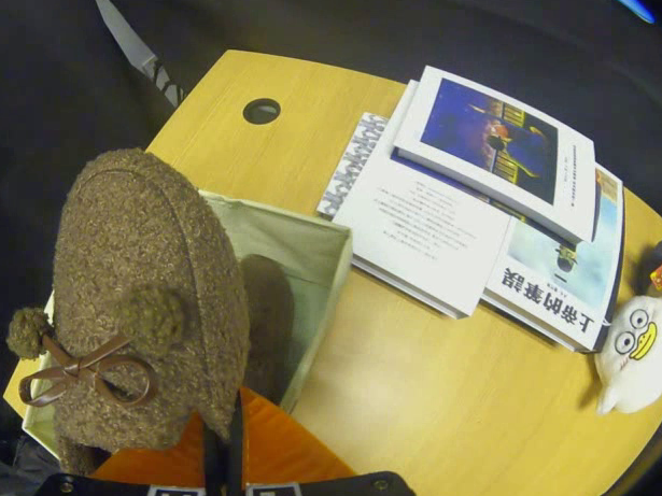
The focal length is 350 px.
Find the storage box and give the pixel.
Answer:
(318, 253)

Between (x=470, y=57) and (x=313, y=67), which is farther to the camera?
(x=313, y=67)

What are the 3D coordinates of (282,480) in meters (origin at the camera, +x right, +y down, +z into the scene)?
(-0.007, 0.069, 0.073)

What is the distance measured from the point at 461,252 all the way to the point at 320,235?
0.511 ft

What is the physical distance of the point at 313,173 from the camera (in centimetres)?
45.0

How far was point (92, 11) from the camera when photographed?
1.456 ft

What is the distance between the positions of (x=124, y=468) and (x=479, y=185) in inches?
14.44

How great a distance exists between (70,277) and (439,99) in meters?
0.401

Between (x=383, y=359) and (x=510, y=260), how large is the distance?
6.98 inches

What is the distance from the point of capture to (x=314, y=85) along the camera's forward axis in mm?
515

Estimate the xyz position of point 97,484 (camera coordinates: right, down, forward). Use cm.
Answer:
(-4.9, 6.6, 5.1)

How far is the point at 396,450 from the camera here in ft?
1.064

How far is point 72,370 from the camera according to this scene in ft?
0.296

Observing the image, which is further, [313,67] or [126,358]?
[313,67]

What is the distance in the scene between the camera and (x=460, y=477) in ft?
1.011

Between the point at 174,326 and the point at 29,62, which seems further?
the point at 29,62

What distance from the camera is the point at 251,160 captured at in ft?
1.501

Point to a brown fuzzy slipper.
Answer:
(145, 296)

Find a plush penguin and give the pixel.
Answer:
(651, 339)

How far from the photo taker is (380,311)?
1.256 ft

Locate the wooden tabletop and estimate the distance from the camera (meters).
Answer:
(441,414), 0.339 meters
